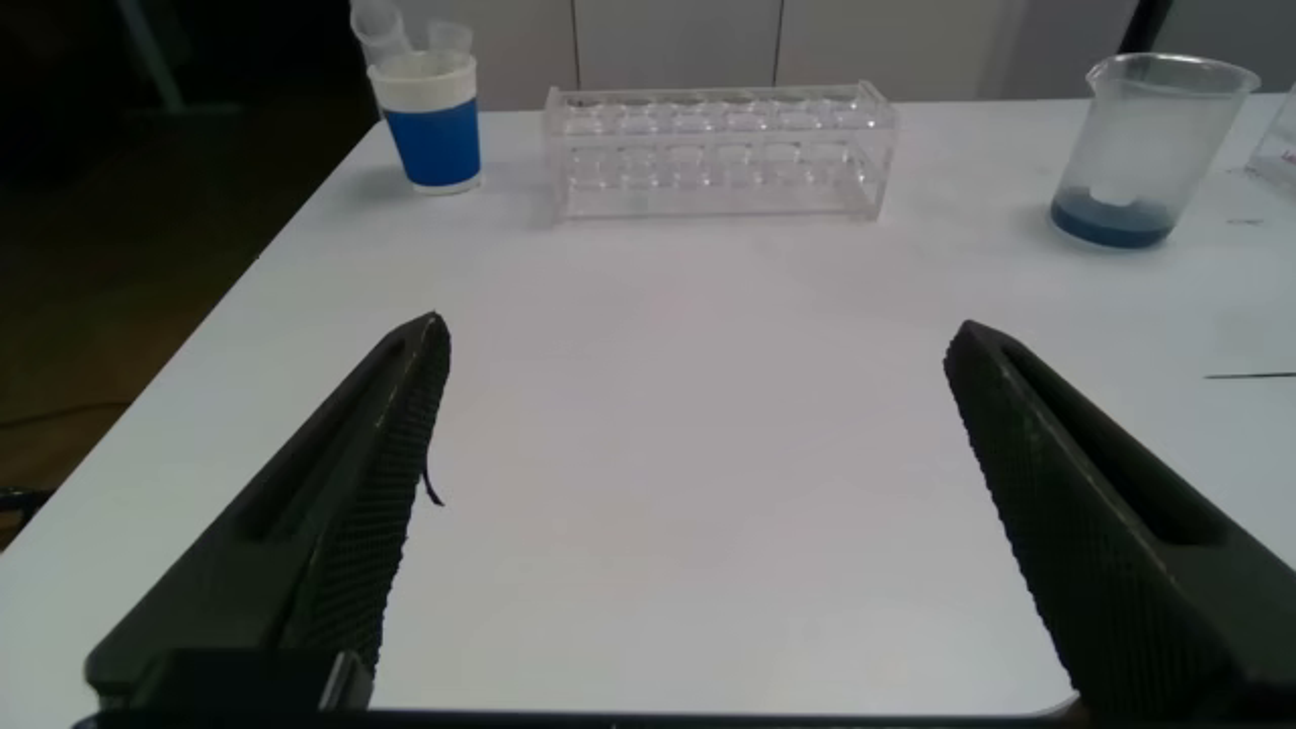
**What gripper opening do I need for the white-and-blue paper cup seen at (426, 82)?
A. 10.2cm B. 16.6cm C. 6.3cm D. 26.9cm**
C

